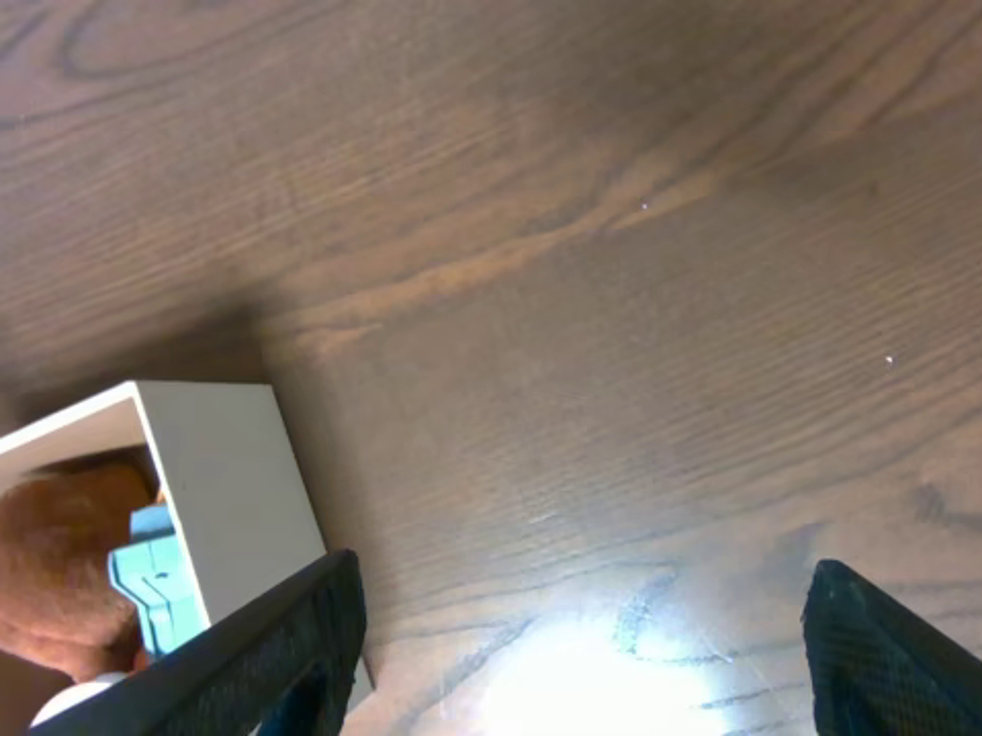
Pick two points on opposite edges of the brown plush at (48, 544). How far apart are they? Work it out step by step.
Actual span ≈ 9.0 cm
Opposite edges: (40, 662), (53, 477)
Span in the image = sqrt((53 - 40)^2 + (662 - 477)^2) = 185 px
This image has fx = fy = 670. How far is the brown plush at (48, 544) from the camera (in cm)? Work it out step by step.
Distance from the camera = focal length * actual span / span in the image = 670 * 9.0 / 185 = 32.6 cm
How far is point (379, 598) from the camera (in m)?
0.371
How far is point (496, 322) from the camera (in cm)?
37.0
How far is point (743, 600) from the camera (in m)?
0.339
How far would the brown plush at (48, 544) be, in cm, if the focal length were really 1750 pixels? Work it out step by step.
Distance from the camera = focal length * actual span / span in the image = 1750 * 9.0 / 185 = 85.1 cm
